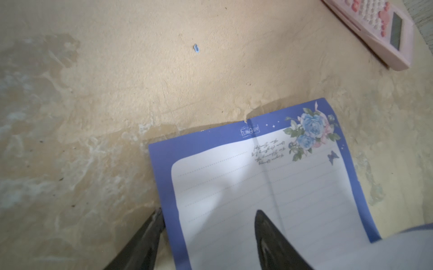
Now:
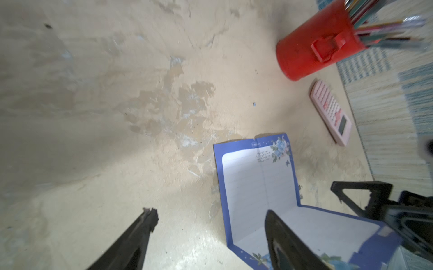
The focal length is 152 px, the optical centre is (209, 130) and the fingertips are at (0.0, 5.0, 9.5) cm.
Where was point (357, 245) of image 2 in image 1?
out of view
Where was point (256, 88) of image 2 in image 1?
[195, 14]
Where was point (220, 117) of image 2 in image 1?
[108, 103]
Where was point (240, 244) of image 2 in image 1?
out of view
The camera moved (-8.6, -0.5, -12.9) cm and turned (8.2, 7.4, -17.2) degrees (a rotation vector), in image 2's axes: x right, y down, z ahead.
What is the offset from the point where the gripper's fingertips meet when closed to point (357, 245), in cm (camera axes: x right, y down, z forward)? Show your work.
Same point in image 1: out of view, so can't triangulate
Depth ≈ 16.2 cm
Right of the camera ≈ 15.9 cm
Down from the camera ≈ 11.6 cm
From the fingertips = (right, down, depth) - fingertips = (15.9, 11.6, 16.2) - (0.0, 5.0, 9.5) = (15.9, 6.6, 6.7) cm
Between the fingers? no
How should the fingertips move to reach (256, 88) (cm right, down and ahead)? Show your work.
Same point in image 1: (195, 14)
Lens distortion: small
With the camera's turn undone = (195, 14) rotated by (-8.2, -7.4, 17.2) degrees = (207, 43)
Disparity in x = 207 - 256 = -49 px
Pixels from centre = 207 - 209 = -2 px
Depth = (focal length × move right - pixels from centre × move ahead) / disparity = (152 × (-8.6) - (-2) × (-12.9)) / (-49) = (-1307.2 - 25.8) / (-49) = -1333 / (-49) = 27.2 cm
Right of the camera ≈ 8.6 cm
Down from the camera ≈ -7.1 cm
From the fingertips = (right, down, depth) - fingertips = (8.6, -7.1, 27.2) - (0.0, 5.0, 9.5) = (8.6, -12.1, 17.7) cm
Between the fingers? no
